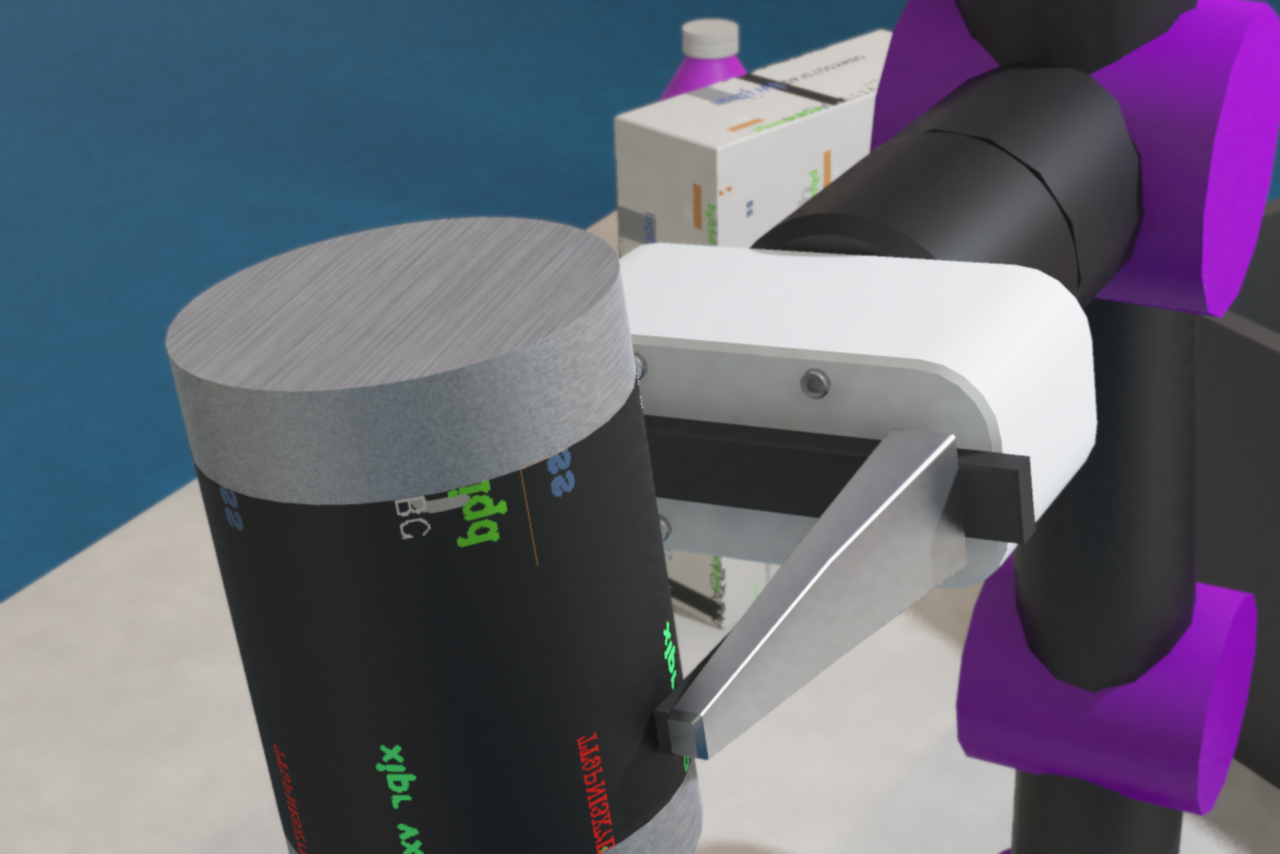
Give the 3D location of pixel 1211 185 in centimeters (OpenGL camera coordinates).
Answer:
(11.6, 4.9, -46.1)

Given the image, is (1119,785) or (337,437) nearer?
(337,437)

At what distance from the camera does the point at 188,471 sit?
2640 mm

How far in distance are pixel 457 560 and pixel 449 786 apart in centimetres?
3.2

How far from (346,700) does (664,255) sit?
0.148 meters

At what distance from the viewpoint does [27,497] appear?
259.2 centimetres

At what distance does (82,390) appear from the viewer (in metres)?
2.848

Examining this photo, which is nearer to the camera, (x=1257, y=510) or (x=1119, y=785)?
(x=1119, y=785)

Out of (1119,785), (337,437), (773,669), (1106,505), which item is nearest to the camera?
(337,437)

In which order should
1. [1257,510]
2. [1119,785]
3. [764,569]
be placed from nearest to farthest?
[1119,785], [1257,510], [764,569]

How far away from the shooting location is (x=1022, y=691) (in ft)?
2.183

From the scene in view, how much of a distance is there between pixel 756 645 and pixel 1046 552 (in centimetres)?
33.4

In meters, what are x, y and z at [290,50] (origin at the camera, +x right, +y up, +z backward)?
(-0.640, 0.689, -4.146)

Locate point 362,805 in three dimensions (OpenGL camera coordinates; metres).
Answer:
(-0.036, -0.049, -0.292)

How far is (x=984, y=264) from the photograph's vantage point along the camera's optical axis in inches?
15.15

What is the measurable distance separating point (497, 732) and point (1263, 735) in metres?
0.616

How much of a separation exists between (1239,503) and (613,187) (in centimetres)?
267.5

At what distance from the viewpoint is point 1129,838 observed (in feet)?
2.243

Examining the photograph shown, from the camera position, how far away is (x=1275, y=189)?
11.067 feet

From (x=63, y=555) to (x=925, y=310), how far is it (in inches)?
86.99

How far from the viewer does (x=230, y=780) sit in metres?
0.866

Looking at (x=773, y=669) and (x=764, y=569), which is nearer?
(x=773, y=669)

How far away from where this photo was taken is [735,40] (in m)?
1.222
